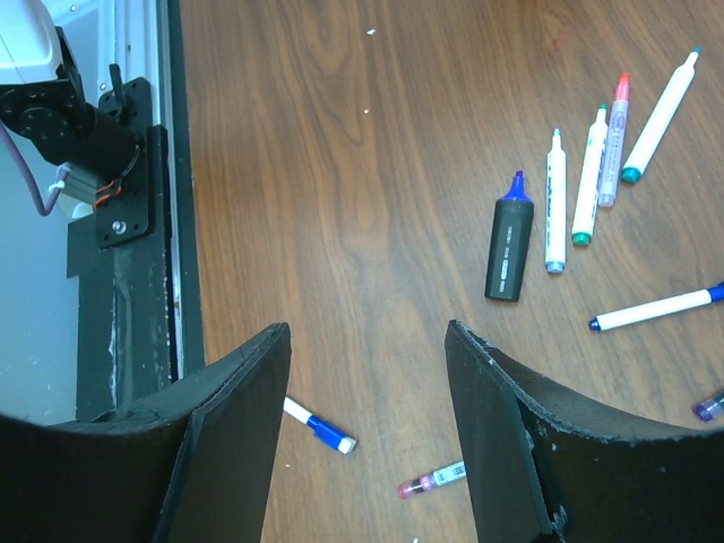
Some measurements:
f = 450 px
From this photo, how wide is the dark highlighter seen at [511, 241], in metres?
Approximately 0.027 metres
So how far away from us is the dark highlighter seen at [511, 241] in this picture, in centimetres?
Approximately 31.9 centimetres
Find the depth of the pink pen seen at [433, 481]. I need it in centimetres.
Approximately 30.4 centimetres
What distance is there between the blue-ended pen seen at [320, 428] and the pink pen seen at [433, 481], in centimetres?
Approximately 9.1 centimetres
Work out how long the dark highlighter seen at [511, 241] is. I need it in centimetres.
Approximately 10.0 centimetres
